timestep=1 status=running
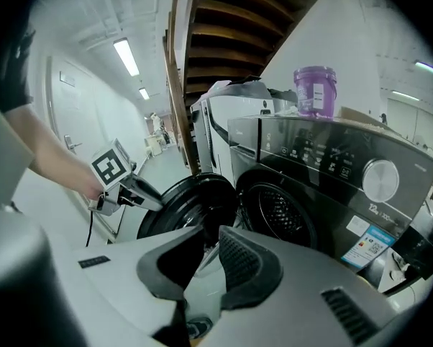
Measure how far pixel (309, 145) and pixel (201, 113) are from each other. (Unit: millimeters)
821 mm

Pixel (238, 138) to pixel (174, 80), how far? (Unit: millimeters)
1597 mm

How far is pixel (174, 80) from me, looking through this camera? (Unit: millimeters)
1216 mm

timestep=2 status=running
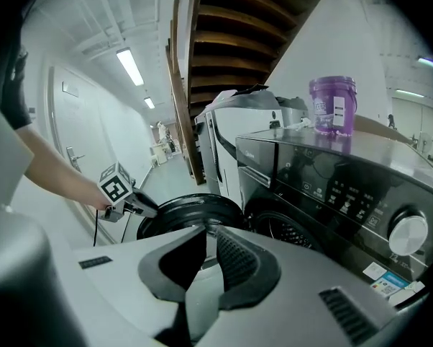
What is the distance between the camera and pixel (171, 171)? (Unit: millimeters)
2851 mm

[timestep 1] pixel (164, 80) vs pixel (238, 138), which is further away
pixel (164, 80)

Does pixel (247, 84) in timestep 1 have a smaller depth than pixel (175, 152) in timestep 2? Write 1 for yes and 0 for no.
1

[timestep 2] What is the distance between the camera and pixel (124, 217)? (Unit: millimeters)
1114 mm

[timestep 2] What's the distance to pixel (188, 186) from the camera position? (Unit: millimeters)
1885 mm

